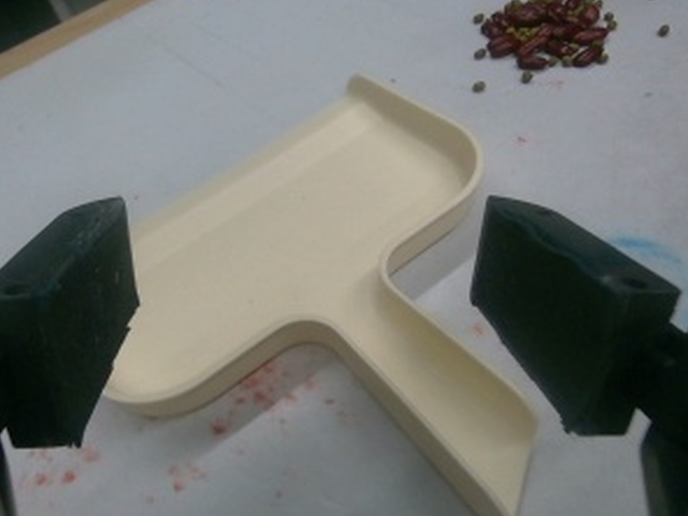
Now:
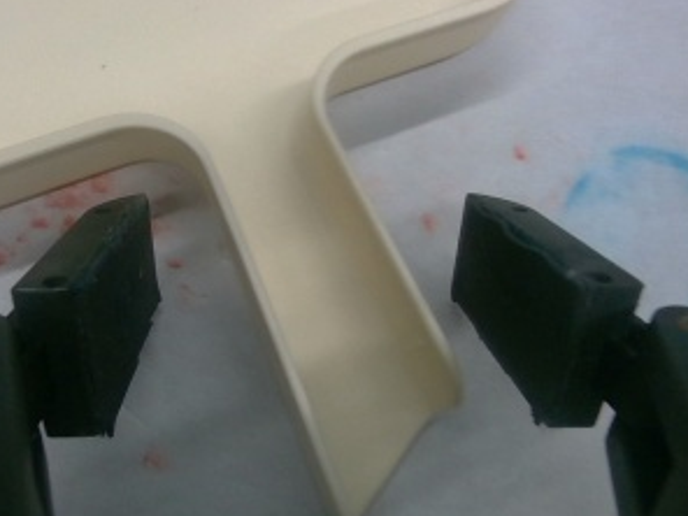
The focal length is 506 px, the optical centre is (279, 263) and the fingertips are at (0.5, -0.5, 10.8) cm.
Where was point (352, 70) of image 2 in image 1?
[399, 254]
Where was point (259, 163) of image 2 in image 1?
[361, 325]
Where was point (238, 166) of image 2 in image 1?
[352, 326]
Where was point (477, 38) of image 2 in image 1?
[465, 213]
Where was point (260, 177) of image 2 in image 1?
[365, 333]
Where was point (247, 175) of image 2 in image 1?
[356, 334]
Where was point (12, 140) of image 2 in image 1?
[210, 357]
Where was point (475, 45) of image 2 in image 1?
[465, 217]
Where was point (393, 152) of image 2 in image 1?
[440, 294]
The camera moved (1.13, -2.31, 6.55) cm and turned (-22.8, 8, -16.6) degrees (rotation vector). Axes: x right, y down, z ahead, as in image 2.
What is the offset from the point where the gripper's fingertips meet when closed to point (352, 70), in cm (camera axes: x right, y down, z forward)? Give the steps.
Same point in image 1: (399, 254)
Lens distortion: small
With the camera's turn undone = (399, 254) rotated by (22.8, -8, 16.6) degrees = (361, 73)
Shift in x = 361 - 352 = 9 px, too small to triangulate
Depth by eye ≈ 11.3 cm
Right of the camera = (x - centre x) * depth / focal length = (352 - 279) * 11.3 / 506 = 1.6 cm
Down from the camera = (y - centre y) * depth / focal length = (70 - 263) * 11.3 / 506 = -4.3 cm
From the fingertips = (right, down, depth) - fingertips = (1.6, -4.3, 11.3) - (0.5, -0.5, 10.8) = (1.1, -3.8, 0.5) cm
If I closed now, would that point be between the fingertips? no
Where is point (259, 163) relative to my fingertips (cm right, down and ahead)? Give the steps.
Same point in image 1: (361, 325)
Lens distortion: small
With the camera's turn undone = (361, 325) rotated by (22.8, -8, 16.6) degrees = (299, 134)
Shift in x = 299 - 259 = 40 px
Pixels from centre = 299 - 279 = 20 px
Depth = (focal length * move right - pixels from centre * move ahead) / shift = (506 * 1.13 - 20 * 6.55) / 40 = (571.78 - 131) / 40 = 440.78 / 40 = 11.0 cm
Right of the camera = (x - centre x) * depth / focal length = (259 - 279) * 11.0 / 506 = -0.4 cm
Down from the camera = (y - centre y) * depth / focal length = (163 - 263) * 11.0 / 506 = -2.2 cm
From the fingertips = (right, down, depth) - fingertips = (-0.4, -2.2, 11.0) - (0.5, -0.5, 10.8) = (-0.9, -1.7, 0.2) cm
If I closed now, would that point be between the fingertips? maybe
